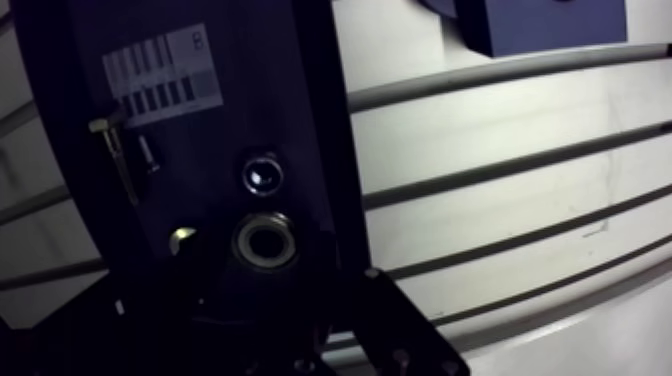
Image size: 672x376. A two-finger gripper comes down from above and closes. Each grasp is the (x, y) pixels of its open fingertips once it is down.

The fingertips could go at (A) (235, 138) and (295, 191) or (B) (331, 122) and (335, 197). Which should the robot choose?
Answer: A

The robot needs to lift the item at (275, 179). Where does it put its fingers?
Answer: [[221, 153], [309, 179]]

